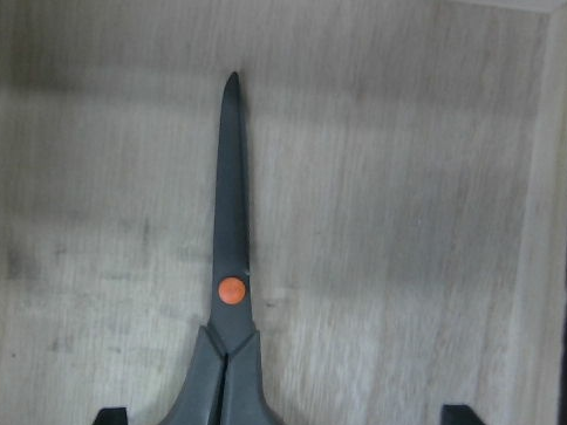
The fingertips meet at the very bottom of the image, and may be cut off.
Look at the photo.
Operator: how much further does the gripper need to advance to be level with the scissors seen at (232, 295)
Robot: 0.044 m
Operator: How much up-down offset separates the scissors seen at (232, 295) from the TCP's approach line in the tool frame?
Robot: 0.028 m up
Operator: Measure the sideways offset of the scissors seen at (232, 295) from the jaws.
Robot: 0.015 m left
